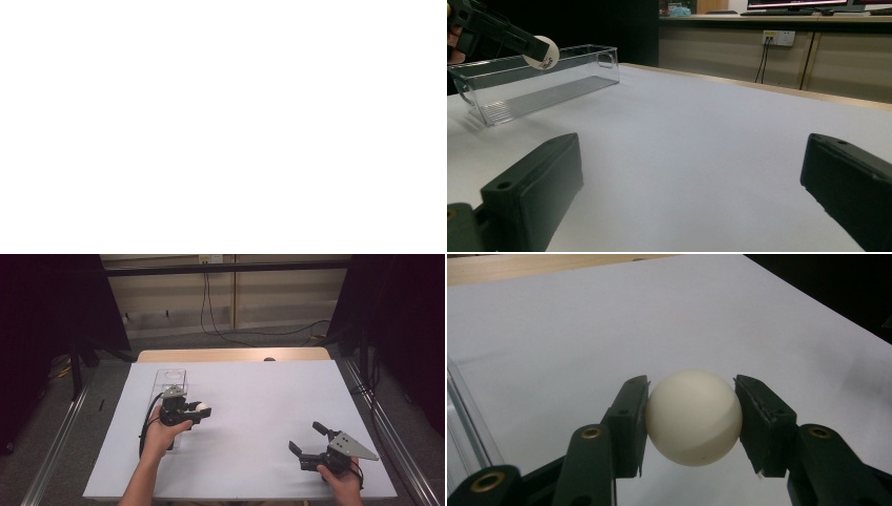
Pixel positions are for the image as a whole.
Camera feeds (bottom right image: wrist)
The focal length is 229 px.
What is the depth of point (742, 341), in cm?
31.7
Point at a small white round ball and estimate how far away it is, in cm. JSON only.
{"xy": [694, 416], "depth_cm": 6.9}
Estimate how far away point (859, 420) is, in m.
0.275
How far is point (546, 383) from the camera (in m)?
0.203
